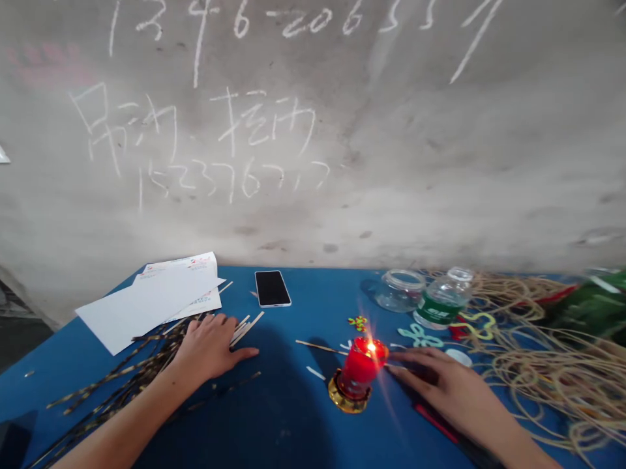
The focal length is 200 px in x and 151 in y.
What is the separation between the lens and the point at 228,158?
489mm

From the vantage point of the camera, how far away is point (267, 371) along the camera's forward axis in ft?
1.09

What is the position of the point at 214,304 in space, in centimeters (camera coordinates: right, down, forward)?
(-22.3, 21.4, 42.7)

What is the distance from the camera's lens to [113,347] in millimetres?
299

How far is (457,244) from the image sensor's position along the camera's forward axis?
2.415 ft

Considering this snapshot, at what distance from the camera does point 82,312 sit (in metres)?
0.37

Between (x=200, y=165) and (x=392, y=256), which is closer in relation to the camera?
(x=200, y=165)

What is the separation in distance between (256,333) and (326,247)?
0.38 meters

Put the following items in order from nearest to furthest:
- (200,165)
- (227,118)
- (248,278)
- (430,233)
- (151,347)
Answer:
(151,347)
(227,118)
(200,165)
(248,278)
(430,233)

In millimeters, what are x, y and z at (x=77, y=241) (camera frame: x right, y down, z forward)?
(-835, 35, 556)

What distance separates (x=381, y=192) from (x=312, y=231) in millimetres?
229

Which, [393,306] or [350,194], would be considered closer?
[393,306]

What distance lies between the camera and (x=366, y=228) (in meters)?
0.66

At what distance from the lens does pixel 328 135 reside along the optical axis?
0.50 m

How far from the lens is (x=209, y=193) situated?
0.53 metres

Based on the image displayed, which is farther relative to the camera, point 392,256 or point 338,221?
point 392,256

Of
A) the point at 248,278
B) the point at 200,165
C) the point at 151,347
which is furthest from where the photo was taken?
the point at 248,278

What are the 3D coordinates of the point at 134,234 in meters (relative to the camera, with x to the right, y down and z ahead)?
(-0.603, 0.001, 0.578)

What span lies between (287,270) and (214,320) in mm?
313

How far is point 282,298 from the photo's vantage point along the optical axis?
508 millimetres

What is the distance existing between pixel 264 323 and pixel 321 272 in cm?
27.4

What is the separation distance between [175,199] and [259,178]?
264mm

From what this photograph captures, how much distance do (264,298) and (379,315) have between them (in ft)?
0.87
